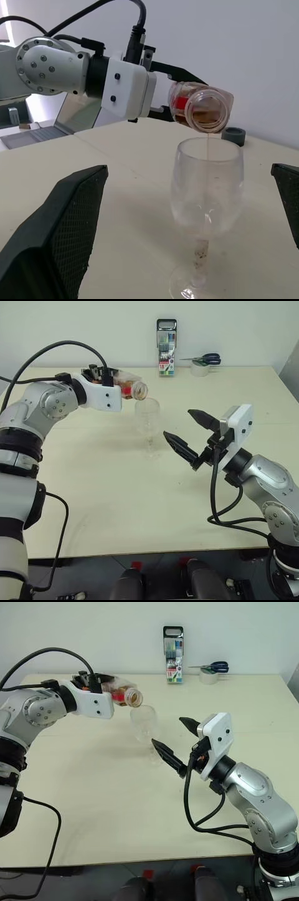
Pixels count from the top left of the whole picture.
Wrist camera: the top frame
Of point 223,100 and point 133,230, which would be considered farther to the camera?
point 133,230

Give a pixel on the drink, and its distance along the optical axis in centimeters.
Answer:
(207, 117), 22.3 centimeters

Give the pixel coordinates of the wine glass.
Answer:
[208, 187]

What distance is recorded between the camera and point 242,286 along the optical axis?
27.4 centimetres

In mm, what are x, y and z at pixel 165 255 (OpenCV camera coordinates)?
(22, 139, 318)

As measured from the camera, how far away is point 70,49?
249 millimetres

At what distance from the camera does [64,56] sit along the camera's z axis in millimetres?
242

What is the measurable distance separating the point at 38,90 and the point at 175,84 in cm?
14.3

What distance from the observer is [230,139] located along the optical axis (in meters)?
0.623

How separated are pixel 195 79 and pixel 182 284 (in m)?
0.236

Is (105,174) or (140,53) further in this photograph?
(140,53)

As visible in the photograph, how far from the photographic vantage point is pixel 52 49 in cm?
23.9

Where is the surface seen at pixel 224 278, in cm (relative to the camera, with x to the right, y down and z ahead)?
(8.9, 15.4, 28.4)

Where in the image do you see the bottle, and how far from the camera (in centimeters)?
[200, 107], 22.1 centimeters

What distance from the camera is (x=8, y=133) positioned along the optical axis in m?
0.951

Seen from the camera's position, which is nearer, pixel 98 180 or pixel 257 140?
pixel 98 180

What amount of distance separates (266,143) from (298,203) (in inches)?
23.96

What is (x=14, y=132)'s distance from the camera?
0.959 meters

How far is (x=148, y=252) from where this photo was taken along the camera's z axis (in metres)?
0.324
